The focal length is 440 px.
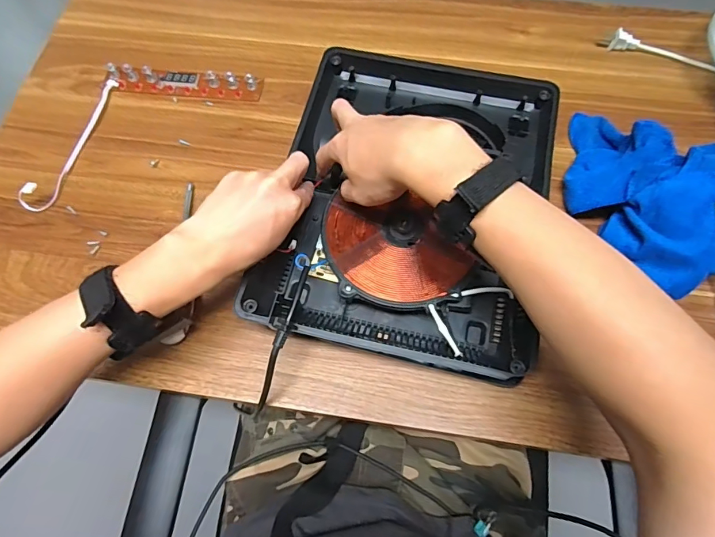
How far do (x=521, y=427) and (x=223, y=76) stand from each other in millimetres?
537

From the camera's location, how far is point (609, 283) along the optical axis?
0.254 m

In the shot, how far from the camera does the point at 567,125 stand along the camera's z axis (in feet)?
1.812

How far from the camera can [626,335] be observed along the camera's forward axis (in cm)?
24.4

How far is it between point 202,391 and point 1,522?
69.6 centimetres

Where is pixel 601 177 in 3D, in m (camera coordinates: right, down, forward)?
(0.257, -0.096, 0.467)

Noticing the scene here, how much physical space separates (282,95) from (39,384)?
1.394ft

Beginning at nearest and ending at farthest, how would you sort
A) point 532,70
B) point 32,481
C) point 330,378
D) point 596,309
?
point 596,309, point 330,378, point 532,70, point 32,481

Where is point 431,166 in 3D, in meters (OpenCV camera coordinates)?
(0.051, -0.071, 0.308)

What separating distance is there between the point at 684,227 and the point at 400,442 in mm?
377

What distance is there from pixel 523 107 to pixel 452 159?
27.4 cm

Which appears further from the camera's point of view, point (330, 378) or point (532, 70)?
point (532, 70)

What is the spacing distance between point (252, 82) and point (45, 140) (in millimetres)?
267

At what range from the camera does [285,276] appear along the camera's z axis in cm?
44.9

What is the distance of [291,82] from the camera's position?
58.2 cm

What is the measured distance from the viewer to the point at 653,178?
1.432 ft

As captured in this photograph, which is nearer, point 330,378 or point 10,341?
point 10,341

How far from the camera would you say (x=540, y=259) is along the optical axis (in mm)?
270

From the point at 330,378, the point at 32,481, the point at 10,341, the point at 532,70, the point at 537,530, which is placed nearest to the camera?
the point at 10,341

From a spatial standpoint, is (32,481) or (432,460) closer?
(432,460)

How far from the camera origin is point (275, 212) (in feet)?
1.215

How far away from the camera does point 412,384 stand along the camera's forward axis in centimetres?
43.2

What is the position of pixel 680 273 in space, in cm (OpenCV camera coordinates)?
(30.9, 0.5, 42.5)
